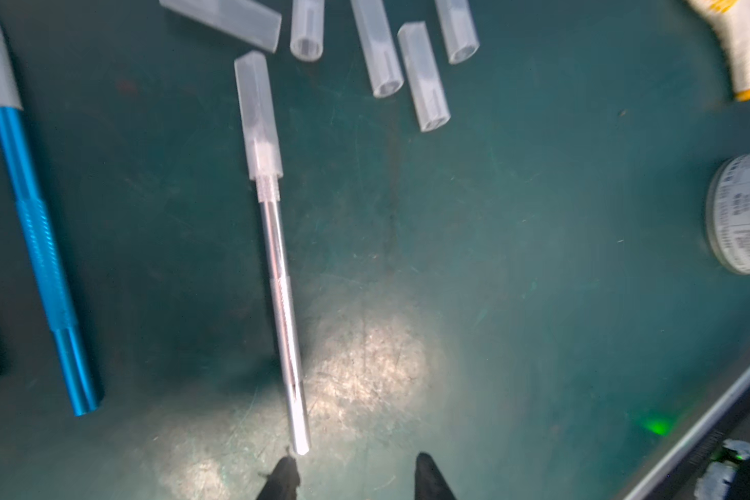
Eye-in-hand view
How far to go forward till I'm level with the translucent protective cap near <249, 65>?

Looks like 7.9 centimeters.

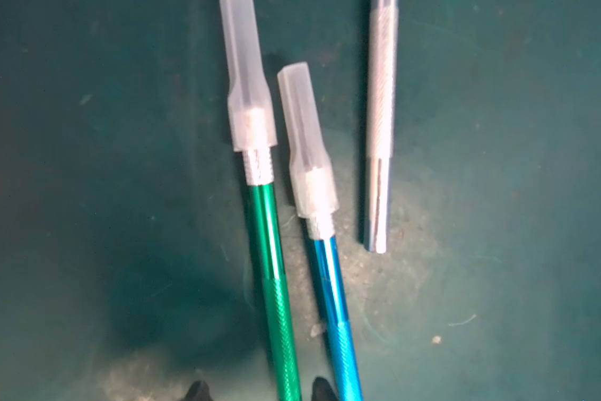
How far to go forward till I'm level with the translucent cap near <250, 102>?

Looks like 3.6 centimeters.

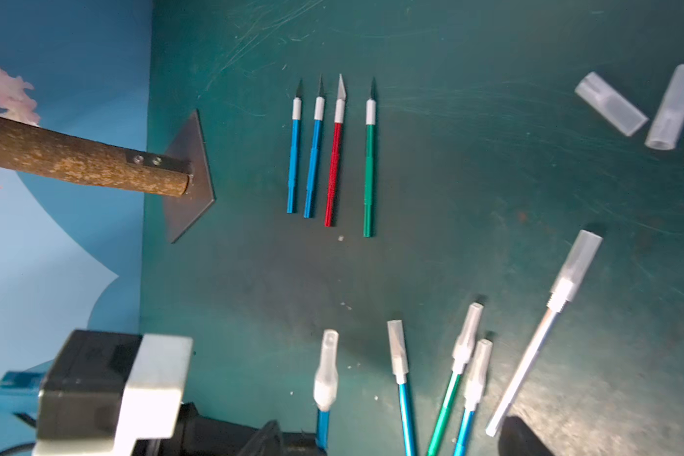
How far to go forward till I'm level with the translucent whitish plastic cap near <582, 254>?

Looks like 11.6 centimeters.

